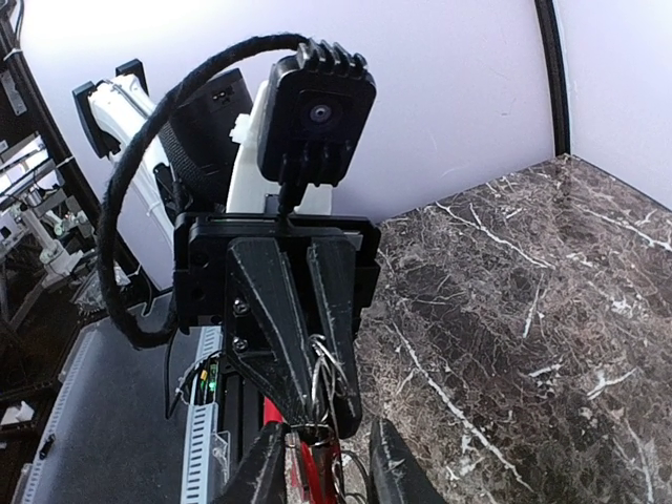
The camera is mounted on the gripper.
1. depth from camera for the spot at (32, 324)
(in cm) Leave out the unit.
254.9
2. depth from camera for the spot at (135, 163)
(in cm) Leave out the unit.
10.6
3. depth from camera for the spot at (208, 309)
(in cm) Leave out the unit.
16.4
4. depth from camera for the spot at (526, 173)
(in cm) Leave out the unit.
65.2
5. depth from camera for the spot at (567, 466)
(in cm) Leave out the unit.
24.0
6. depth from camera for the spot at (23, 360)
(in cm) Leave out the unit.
212.5
